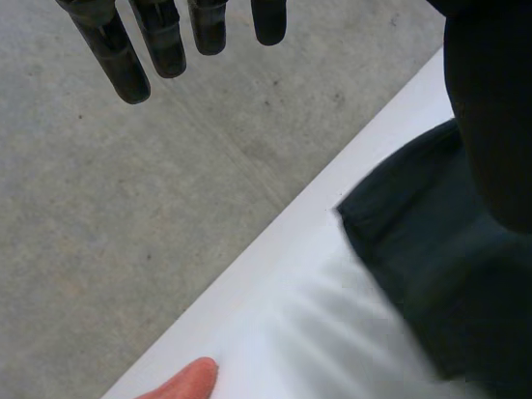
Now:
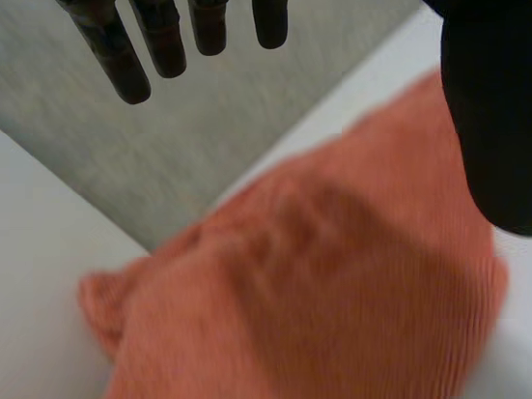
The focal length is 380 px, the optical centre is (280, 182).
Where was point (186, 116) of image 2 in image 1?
[38, 348]
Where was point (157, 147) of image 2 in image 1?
[5, 383]
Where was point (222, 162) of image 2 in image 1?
[76, 388]
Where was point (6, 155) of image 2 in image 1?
out of view
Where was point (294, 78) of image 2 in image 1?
[151, 298]
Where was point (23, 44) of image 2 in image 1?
out of view
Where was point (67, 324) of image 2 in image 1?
out of view
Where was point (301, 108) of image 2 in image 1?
[159, 324]
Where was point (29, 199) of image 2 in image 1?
out of view
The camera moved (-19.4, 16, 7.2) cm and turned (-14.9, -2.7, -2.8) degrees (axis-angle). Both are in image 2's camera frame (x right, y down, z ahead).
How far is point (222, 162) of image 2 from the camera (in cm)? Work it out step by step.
In image 1: (76, 388)
Lens distortion: small
Without the rotation = (76, 388) rotated by (14.9, 2.7, 2.8) degrees = (109, 262)
Disparity in x = 109 − 222 = -113 px
Pixels from centre = 109 − 280 = -171 px
Depth = (focal length × move right − pixels from centre × move ahead) / disparity = (380 × (-19.4) − (-171) × 7.2) / (-113) = (-7372 − (-1231.2)) / (-113) = -6140.8 / (-113) = 54.3 cm
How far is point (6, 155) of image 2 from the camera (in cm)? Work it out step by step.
In image 1: out of view, so can't triangulate
Depth by eye ≈ 41.5 cm
